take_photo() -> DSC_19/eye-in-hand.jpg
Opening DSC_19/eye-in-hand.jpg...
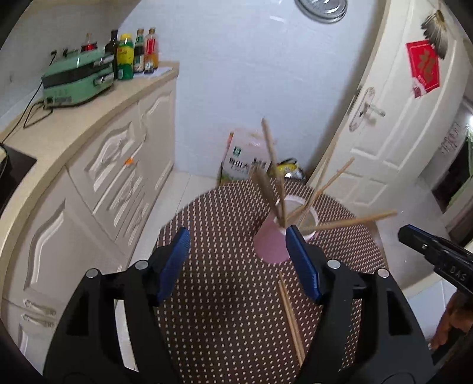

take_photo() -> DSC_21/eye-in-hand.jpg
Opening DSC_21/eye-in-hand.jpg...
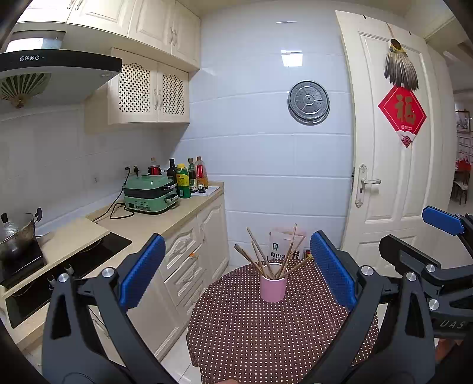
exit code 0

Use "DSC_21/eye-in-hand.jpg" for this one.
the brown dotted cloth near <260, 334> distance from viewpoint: 0.35 m.
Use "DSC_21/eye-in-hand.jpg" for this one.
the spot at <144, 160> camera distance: 1.29 m.
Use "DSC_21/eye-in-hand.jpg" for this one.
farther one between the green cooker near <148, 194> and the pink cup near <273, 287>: The green cooker.
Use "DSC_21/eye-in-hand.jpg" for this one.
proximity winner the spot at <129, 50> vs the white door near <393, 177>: The spot at <129, 50>.
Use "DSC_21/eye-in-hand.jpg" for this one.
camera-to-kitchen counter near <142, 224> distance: 0.82 m.
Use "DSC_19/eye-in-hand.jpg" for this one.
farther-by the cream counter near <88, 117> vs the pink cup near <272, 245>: 0.10 m.
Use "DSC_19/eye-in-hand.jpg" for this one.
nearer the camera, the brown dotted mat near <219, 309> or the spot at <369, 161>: The brown dotted mat near <219, 309>.
